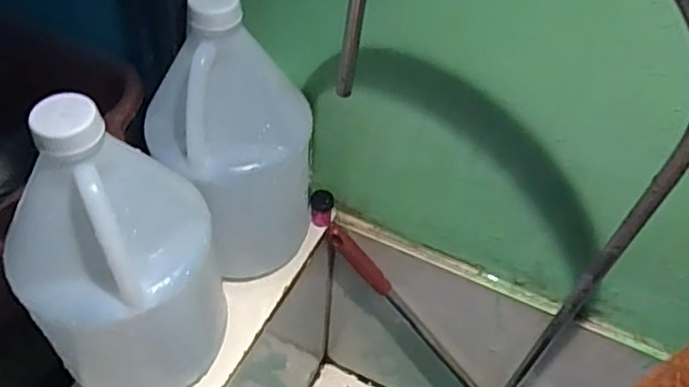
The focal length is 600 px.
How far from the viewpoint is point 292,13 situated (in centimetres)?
55.6

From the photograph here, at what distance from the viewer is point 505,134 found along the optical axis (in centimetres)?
53.3

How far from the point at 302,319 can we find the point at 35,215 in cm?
60.3

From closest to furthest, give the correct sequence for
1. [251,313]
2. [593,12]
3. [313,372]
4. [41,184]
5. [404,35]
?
[41,184] → [593,12] → [404,35] → [251,313] → [313,372]

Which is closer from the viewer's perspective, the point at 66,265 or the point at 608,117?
the point at 66,265

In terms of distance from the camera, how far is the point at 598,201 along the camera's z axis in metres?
0.527

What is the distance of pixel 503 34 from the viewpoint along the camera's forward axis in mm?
477

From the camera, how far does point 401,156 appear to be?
0.614 m

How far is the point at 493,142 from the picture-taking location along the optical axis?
1.793 ft

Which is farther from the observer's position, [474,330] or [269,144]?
[474,330]

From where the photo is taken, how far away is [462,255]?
661 millimetres

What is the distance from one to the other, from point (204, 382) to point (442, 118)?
333 millimetres

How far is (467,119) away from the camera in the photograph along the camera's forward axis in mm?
542

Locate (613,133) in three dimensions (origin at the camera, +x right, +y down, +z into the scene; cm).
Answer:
(21.7, -4.9, 48.7)

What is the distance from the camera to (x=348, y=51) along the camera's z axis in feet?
1.475

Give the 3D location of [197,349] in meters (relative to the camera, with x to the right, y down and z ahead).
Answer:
(-0.132, 0.140, 0.541)

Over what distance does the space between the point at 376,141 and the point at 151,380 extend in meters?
0.310

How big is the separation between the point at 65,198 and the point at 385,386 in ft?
2.208

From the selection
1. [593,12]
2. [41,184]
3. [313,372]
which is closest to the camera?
[41,184]

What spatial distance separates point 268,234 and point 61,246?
21.8 centimetres

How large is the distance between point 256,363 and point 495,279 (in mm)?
449

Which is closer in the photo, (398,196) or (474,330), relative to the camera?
(398,196)

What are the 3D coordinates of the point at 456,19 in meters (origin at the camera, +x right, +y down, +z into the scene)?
(0.090, -0.139, 0.481)
